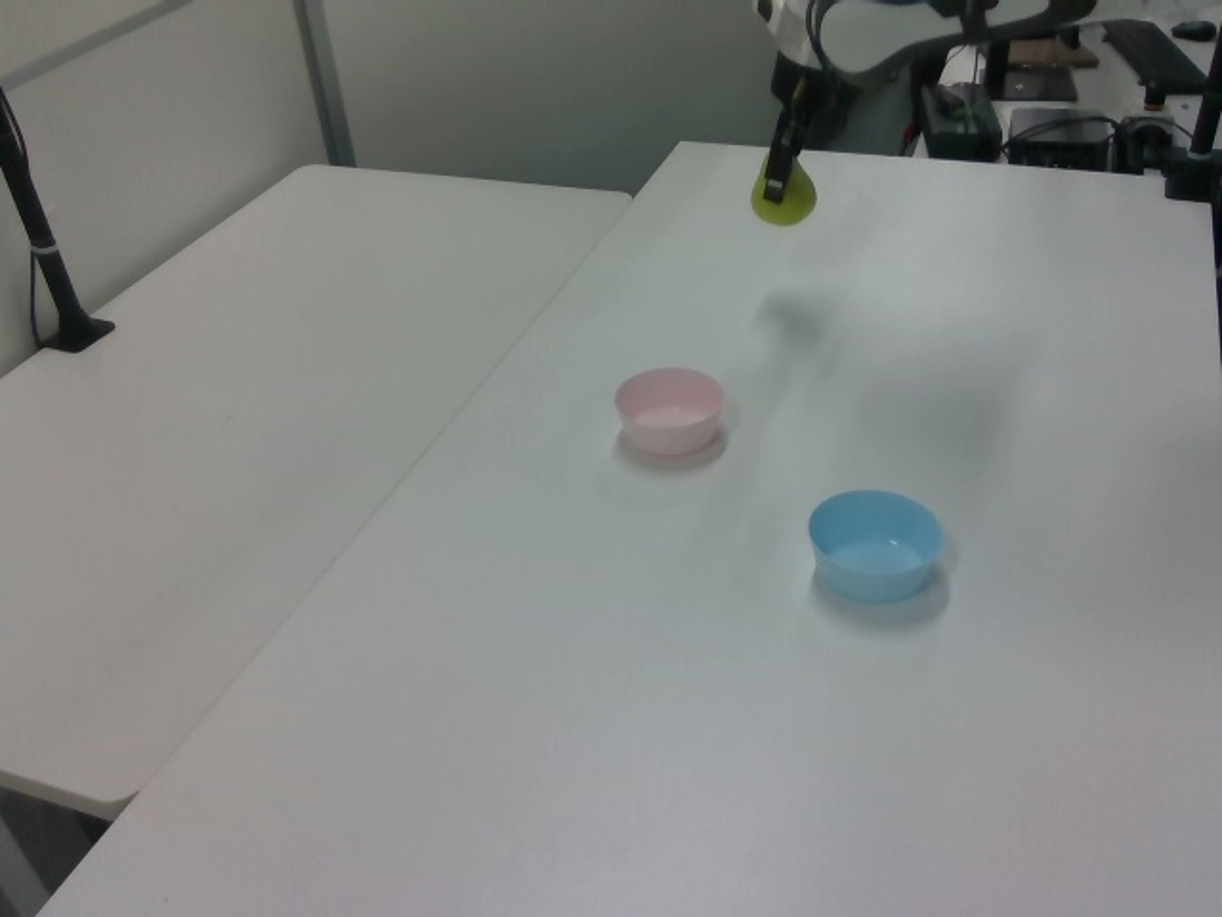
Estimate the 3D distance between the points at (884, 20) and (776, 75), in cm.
22.8
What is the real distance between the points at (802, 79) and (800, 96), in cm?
1.8
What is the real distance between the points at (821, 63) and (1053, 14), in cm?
28.6
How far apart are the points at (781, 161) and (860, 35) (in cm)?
23.9
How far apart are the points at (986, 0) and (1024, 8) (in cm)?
3.2
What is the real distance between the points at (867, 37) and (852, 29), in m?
0.016
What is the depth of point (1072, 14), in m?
0.966
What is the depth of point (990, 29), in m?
1.002
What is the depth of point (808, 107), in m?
1.260
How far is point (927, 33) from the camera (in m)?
1.031
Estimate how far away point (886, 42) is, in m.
1.051
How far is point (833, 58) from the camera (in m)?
1.086
